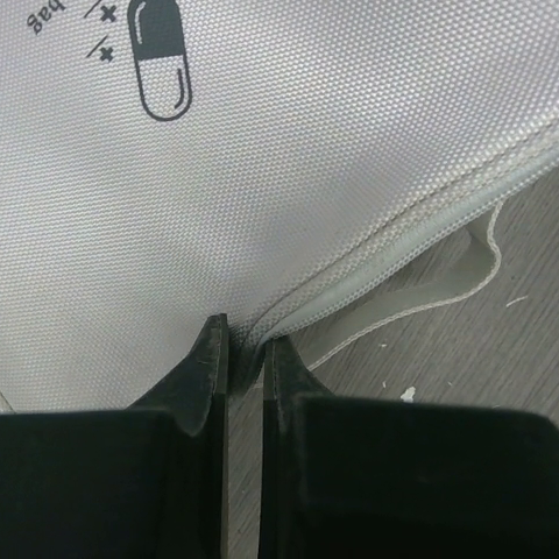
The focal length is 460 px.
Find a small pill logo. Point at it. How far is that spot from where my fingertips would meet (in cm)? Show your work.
Where the fingertips would meet: pixel (243, 333), depth ≈ 14.9 cm
Small pill logo: pixel (155, 26), depth ≈ 14.2 cm
Forward = object depth - fingertip depth = 14.2 - 14.9 = -0.7 cm
Right of the fingertips ≈ -2.8 cm
Down from the fingertips ≈ -9.7 cm
Total distance = sqrt(forward^2 + right^2 + down^2) = sqrt((-0.7)^2 + (-2.8)^2 + (-9.7)^2) = 10.1 cm
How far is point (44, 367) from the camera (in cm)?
16.8
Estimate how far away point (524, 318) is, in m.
0.200
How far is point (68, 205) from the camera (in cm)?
15.7
